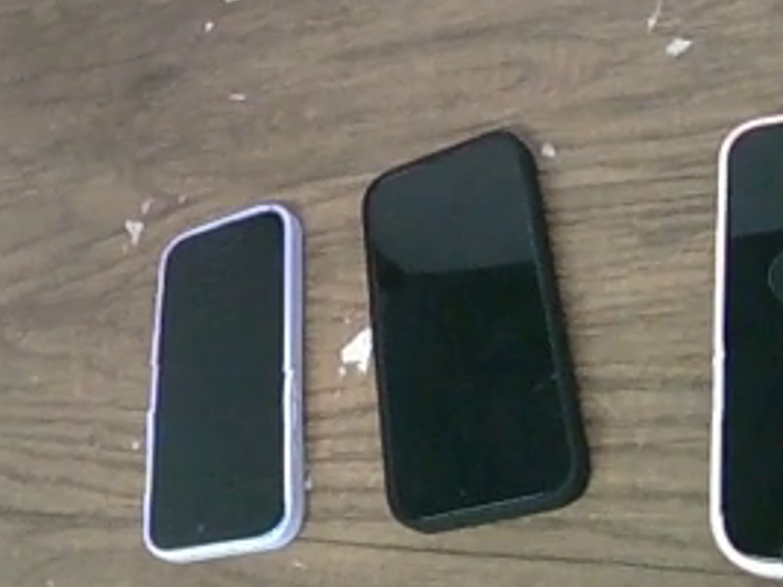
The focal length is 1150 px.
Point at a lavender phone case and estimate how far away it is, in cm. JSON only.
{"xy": [230, 377], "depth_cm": 49.5}
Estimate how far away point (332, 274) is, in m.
0.500
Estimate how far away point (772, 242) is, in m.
0.375
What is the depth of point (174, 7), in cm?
66.1
